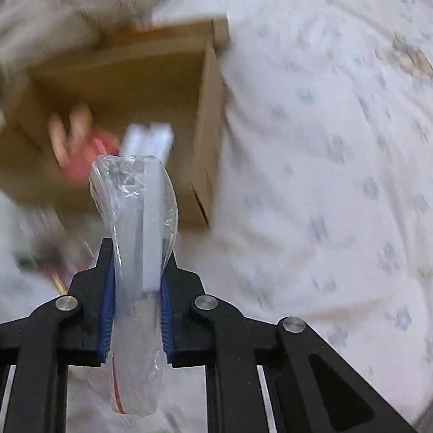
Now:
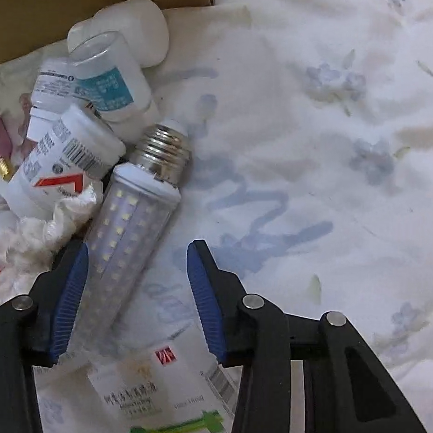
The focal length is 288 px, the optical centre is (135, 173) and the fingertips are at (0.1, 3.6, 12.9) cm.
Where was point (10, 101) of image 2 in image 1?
[67, 239]
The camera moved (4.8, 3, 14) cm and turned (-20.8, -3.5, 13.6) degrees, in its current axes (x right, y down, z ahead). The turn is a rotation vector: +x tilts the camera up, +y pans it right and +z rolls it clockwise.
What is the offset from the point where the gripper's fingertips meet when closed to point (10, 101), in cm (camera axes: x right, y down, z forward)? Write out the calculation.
Same point in image 1: (67, 239)
Lens distortion: too large to triangulate
Depth by eye ≈ 19.6 cm
Right of the camera ≈ -9.4 cm
Down from the camera ≈ -5.4 cm
Offset = (right, down, depth) - fingertips = (-9.4, -5.4, 19.6) - (0.1, 3.6, 12.9) = (-9.5, -9.0, 6.7) cm
Is that point where the fingertips would close? no
